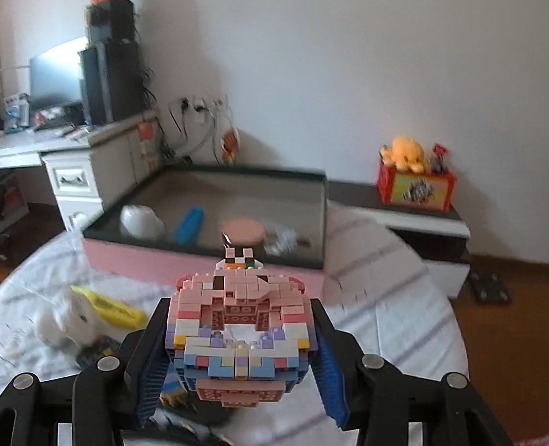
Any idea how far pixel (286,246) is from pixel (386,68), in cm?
Approx. 114.3 centimetres.

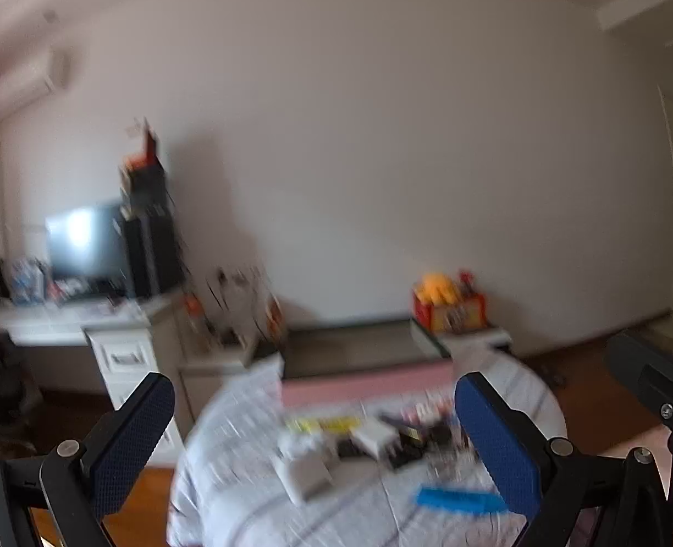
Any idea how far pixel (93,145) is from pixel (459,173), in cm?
Approx. 199.6 centimetres.

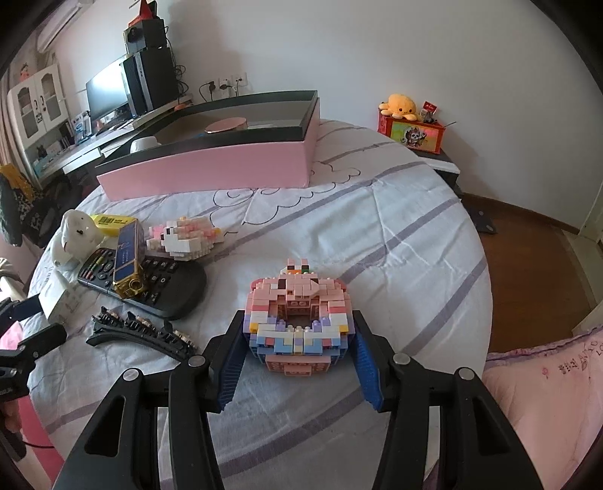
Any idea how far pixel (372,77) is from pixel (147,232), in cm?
Approx. 127.0 centimetres.

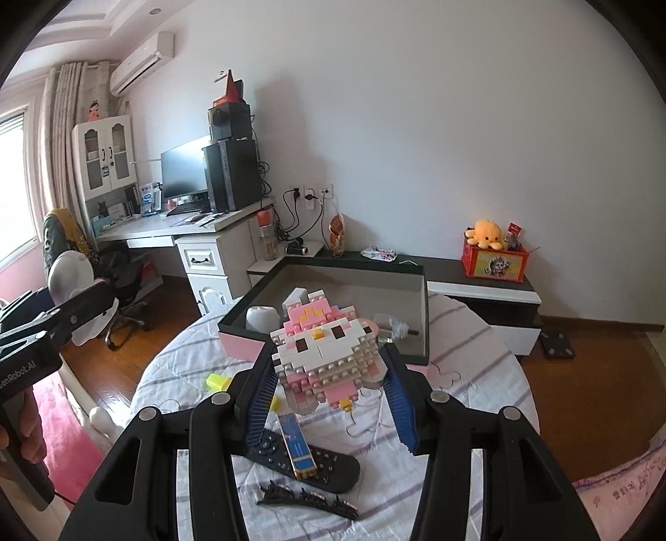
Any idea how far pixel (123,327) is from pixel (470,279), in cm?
Approx. 237.8 centimetres.

